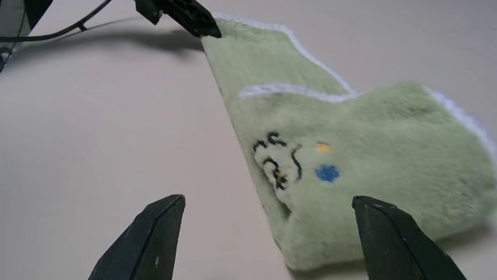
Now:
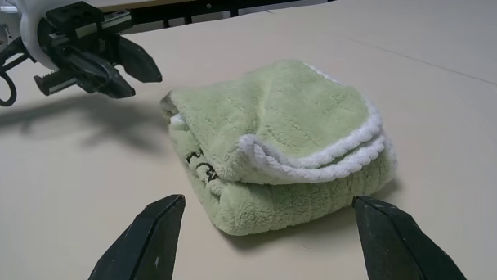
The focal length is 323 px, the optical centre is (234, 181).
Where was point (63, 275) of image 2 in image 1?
[107, 161]
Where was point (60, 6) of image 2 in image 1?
out of view
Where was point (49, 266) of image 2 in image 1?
[98, 153]
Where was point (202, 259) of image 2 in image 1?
[221, 174]
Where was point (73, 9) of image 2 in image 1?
out of view
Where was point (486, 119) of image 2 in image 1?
out of view
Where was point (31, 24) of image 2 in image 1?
out of view
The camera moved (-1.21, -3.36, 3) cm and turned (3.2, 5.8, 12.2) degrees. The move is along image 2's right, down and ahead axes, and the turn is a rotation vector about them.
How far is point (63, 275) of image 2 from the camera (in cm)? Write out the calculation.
In image 1: (107, 161)
Lens distortion: small
With the camera's turn undone = (107, 161) rotated by (-3.2, -5.8, -12.2) degrees = (68, 211)
Disparity in y = 211 - 275 = -64 px
Pixels from centre = 211 - 181 = 30 px
Depth = (focal length * move down - pixels from centre * move ahead) / disparity = (323 * (-3.36) - 30 * 3) / (-64) = (-1085.28 - 90) / (-64) = -1175.28 / (-64) = 18.4 cm
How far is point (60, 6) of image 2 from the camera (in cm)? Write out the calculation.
In image 1: out of view, so can't triangulate
Depth ≈ 28.0 cm
